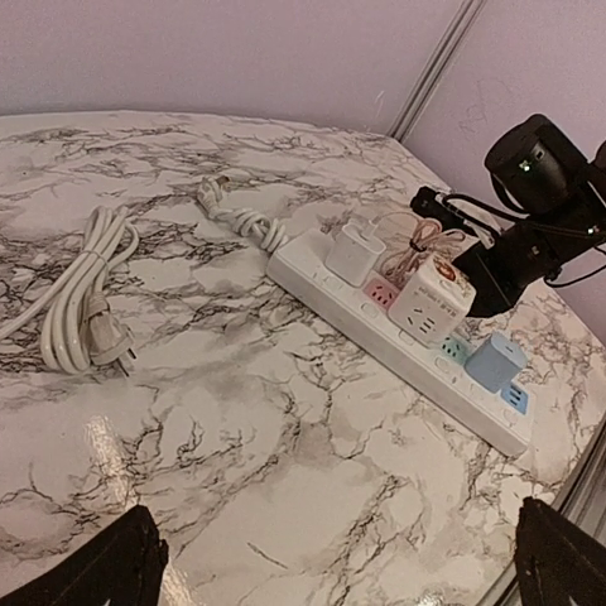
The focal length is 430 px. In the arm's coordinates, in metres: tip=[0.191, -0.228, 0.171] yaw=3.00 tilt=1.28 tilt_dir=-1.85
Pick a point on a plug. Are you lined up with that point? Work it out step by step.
Plug: pixel (433, 301)
Spot straight below the gripper: (213, 600)
Error right in the image ≈ 0.139 m
Error up in the image ≈ 0.245 m
Image right, in the arm's axes = (cos(yaw), sin(yaw)) = (cos(3.00), sin(3.00)) = (-0.990, 0.141)
Image up, in the arm's axes = (-sin(yaw), cos(yaw)) = (-0.141, -0.990)
Move = error right * image right + error up * image up = 0.139 * (-0.990, 0.141) + 0.245 * (-0.141, -0.990) = (-0.172, -0.223) m
Goal = tip + move = (0.191, -0.228) + (-0.172, -0.223) = (0.019, -0.451) m
Distance to move = sqrt((-0.172)^2 + (-0.223)^2) = 0.282 m
Lined up (within 0.02 m)? 0.282 >= 0.02, so no
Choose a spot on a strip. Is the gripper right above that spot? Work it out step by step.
Strip: pixel (313, 272)
Spot straight below the gripper: (213, 600)
Error right in the image ≈ 0.041 m
Error up in the image ≈ 0.283 m
Image right, in the arm's axes = (cos(yaw), sin(yaw)) = (cos(3.00), sin(3.00)) = (-0.990, 0.141)
Image up, in the arm's axes = (-sin(yaw), cos(yaw)) = (-0.141, -0.990)
Move = error right * image right + error up * image up = 0.041 * (-0.990, 0.141) + 0.283 * (-0.141, -0.990) = (-0.080, -0.274) m
Goal = tip + move = (0.191, -0.228) + (-0.080, -0.274) = (0.111, -0.502) m
Distance to move = sqrt((-0.080)^2 + (-0.274)^2) = 0.285 m
Lined up (within 0.02 m)? 0.285 >= 0.02, so no
